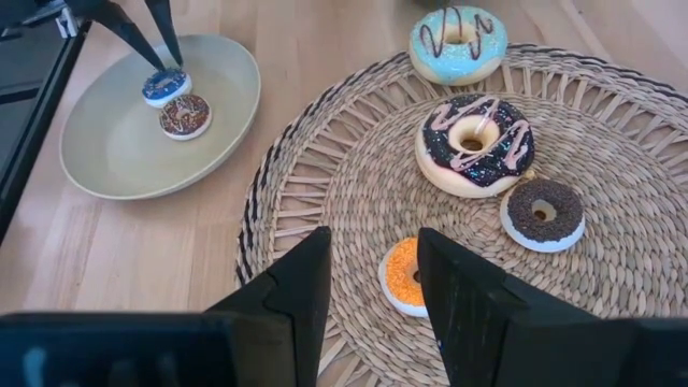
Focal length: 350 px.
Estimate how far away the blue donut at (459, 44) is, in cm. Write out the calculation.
True size ≈ 7.9 cm
Opposite edges: (411, 46), (506, 46)
Size in the image = 506 - 411 = 95 px
Distance from the camera = focal length × true size / size in the image = 350 × 7.9 / 95 = 29.1 cm
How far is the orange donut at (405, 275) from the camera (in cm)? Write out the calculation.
True size ≈ 4.3 cm
Opposite edges: (395, 244), (405, 314)
Size in the image = √((405 - 395)² + (314 - 244)²) = 71 px
Distance from the camera = focal length × true size / size in the image = 350 × 4.3 / 71 = 21.2 cm
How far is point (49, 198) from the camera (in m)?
0.332
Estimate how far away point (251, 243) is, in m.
0.268
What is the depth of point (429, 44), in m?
0.296
